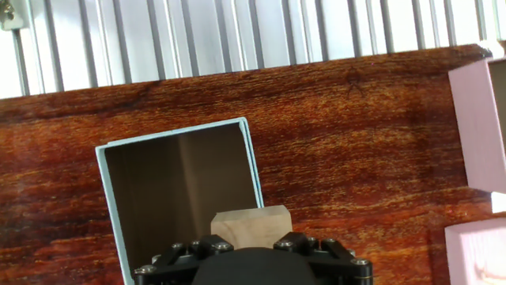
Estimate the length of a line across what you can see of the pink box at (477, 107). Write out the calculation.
Real size ≈ 15.2 cm
Edges: (477, 62), (477, 188)
Apparent size = 188 − 62 = 126 px
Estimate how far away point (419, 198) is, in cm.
45.0
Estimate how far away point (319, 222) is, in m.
0.445
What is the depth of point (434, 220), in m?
0.451
